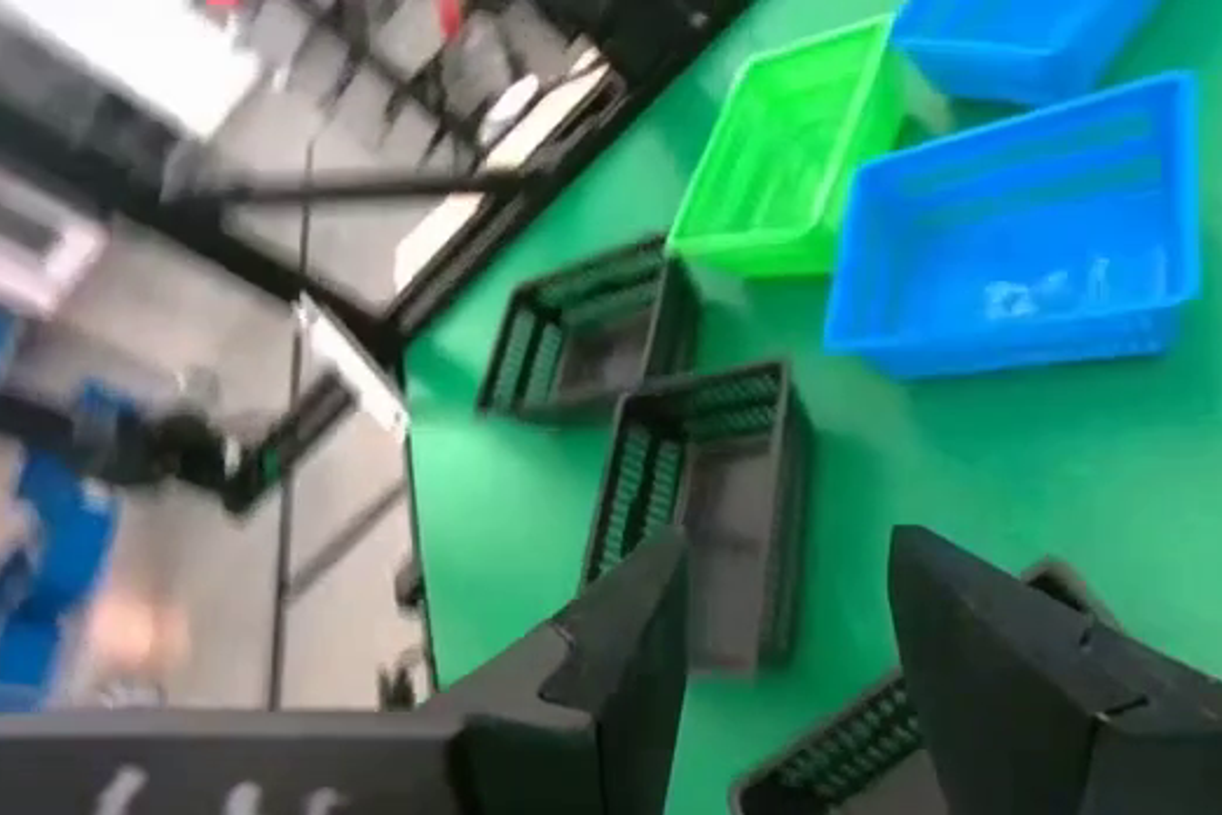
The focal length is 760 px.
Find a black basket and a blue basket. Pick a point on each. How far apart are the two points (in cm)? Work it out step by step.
Black basket: pixel (703, 476), depth ≈ 44.1 cm
Blue basket: pixel (1021, 237), depth ≈ 38.3 cm
Difference in the image plane ≈ 20.4 cm
Depth difference = 44.1 - 38.3 = 5.8 cm
Distance = √(difference in the image plane² + depth difference²) = √(20.4² + 5.8²) = 21.2 cm
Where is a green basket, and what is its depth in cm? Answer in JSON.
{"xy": [813, 108], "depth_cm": 50.3}
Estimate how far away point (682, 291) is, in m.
0.48
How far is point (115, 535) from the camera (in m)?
3.02
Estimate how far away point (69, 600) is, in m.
2.83
